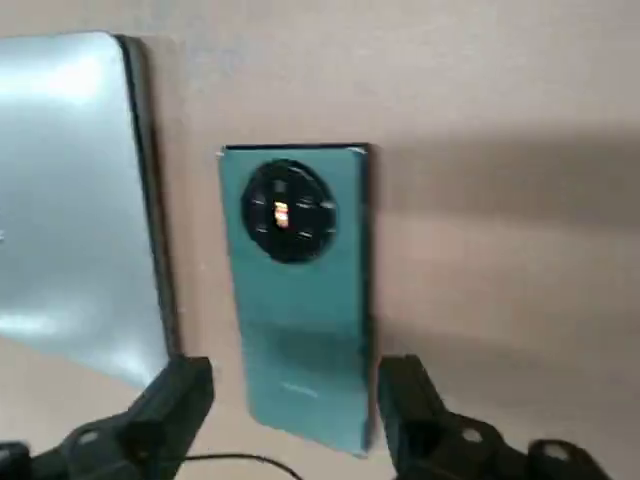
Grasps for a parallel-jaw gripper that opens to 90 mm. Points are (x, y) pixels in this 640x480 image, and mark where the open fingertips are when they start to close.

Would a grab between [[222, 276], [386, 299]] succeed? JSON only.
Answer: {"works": true}

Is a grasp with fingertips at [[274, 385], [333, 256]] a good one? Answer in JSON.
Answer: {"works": false, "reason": "too_narrow"}

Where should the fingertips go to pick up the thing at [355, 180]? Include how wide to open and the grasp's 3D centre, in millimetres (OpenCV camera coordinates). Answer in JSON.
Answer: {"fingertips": [[223, 297], [388, 315]], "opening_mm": 90, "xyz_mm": [-12, 31, 192]}

